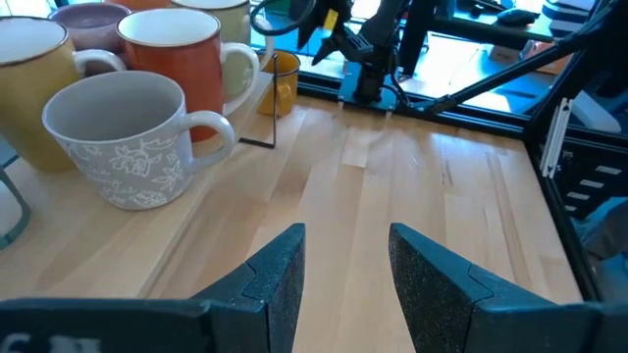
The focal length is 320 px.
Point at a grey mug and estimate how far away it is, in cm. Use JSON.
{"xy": [119, 123], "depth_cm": 28.9}
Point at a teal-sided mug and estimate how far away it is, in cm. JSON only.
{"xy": [12, 217], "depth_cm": 22.0}
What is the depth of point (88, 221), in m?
0.284
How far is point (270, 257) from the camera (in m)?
0.077
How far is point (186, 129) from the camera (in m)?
0.263
